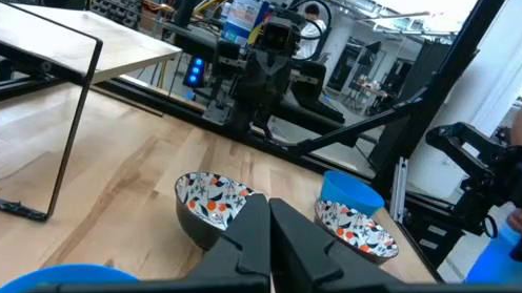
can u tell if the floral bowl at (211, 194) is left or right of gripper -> left
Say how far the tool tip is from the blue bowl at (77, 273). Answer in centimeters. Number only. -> 20.1
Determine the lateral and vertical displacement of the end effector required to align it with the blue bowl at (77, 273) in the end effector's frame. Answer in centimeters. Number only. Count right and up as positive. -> (-13.0, -11.2)
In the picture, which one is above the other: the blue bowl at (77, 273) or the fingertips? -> the fingertips
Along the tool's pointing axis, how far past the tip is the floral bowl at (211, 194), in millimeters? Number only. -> 315
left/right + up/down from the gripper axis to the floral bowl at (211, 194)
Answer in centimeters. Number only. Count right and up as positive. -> (-5.1, -15.5)
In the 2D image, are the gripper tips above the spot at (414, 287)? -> yes
